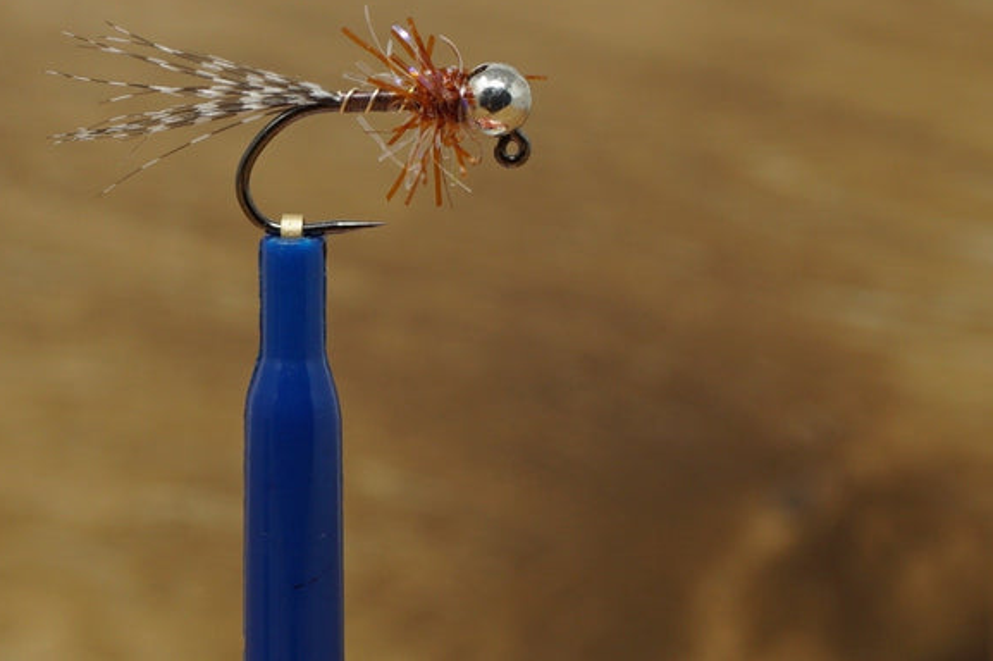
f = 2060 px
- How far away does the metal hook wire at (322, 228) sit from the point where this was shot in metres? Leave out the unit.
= 0.089
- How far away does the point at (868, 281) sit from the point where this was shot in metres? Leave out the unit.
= 0.113
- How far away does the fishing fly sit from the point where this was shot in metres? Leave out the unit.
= 0.092
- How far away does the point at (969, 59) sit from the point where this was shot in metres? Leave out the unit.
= 0.114
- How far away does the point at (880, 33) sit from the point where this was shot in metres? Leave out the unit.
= 0.113
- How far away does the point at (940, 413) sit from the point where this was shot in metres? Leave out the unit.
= 0.113
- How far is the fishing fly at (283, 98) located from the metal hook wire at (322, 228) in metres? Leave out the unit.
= 0.007
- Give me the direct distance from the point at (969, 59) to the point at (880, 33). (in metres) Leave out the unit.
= 0.005
